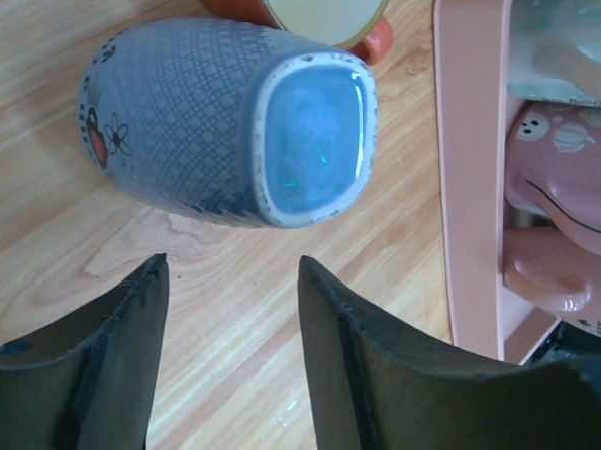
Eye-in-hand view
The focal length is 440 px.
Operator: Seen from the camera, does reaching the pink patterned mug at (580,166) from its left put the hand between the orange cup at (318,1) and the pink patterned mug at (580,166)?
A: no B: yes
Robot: B
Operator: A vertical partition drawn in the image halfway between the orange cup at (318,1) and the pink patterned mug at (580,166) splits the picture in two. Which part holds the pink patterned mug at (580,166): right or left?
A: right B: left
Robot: A
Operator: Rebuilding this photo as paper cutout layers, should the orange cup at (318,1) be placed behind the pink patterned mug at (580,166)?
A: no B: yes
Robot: A
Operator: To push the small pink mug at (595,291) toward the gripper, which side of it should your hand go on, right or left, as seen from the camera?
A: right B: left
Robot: A
